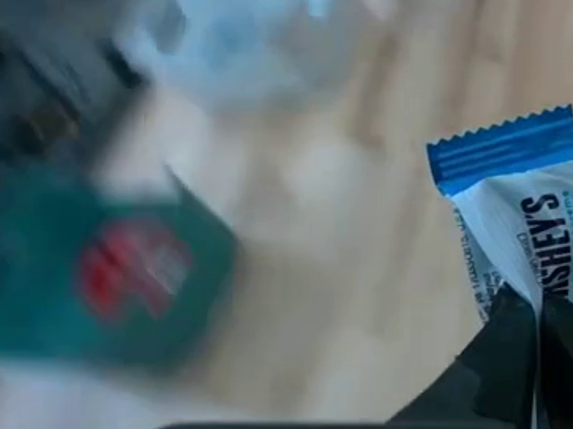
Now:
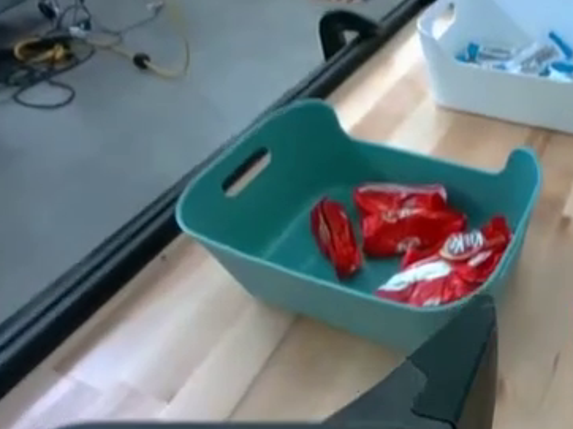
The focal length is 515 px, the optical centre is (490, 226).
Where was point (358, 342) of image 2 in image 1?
[119, 372]
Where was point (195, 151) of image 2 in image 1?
hidden
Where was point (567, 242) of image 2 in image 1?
[283, 220]
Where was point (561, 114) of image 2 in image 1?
[279, 82]
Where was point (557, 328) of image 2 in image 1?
[262, 312]
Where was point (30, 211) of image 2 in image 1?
hidden
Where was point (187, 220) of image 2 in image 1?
out of view
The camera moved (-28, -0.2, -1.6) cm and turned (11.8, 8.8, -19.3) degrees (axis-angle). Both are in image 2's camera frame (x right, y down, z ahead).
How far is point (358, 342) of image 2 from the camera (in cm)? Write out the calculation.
Match in image 1: (119, 372)
Lens distortion: small
With the camera's turn undone = (119, 372) rotated by (-11.8, -8.8, 19.3) degrees = (-102, 345)
Disparity in x = -102 - 358 = -460 px
Pixels from centre = -102 - 490 = -592 px
Depth = (focal length * move right - pixels from centre * move ahead) / disparity = (515 * (-28) - (-592) * (-1.6)) / (-460) = (-14420 - 947.2) / (-460) = -15367.2 / (-460) = 33.4 cm
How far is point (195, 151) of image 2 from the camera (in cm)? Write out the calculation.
Match in image 1: hidden, so can't triangulate
Depth by eye: about 186.3 cm
